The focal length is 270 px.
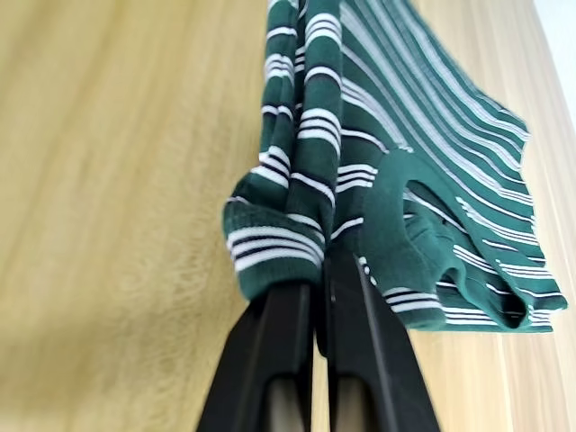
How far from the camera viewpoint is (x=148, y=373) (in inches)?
3.74

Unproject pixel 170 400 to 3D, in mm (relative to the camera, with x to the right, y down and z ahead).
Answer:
(-44, 60, 97)

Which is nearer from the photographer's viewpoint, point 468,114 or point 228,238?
point 228,238

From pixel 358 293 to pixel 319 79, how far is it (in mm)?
100

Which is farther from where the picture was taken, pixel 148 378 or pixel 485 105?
pixel 485 105

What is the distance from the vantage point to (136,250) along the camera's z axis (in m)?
0.100

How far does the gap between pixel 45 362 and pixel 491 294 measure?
0.832 feet

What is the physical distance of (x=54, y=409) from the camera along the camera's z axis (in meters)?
0.080

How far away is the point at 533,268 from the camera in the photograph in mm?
251

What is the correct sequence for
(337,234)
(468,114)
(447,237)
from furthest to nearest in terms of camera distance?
(468,114)
(447,237)
(337,234)

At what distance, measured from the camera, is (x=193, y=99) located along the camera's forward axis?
12.3 cm

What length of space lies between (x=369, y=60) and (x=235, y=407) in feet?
0.655

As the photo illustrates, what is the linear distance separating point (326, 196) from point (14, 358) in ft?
0.357

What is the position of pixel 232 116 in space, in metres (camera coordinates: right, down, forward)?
(-0.030, -0.056, 0.133)

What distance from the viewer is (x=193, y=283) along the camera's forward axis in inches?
4.26

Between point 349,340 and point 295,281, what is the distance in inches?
0.79

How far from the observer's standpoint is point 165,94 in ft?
0.383

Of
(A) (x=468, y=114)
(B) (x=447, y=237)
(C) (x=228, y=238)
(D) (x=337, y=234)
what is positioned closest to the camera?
(C) (x=228, y=238)

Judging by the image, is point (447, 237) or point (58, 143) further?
point (447, 237)

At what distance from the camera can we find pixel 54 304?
85mm

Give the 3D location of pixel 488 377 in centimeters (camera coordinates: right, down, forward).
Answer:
(14.7, 11.1, 20.7)

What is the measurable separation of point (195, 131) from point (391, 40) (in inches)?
6.76

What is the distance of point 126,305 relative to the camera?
95 millimetres
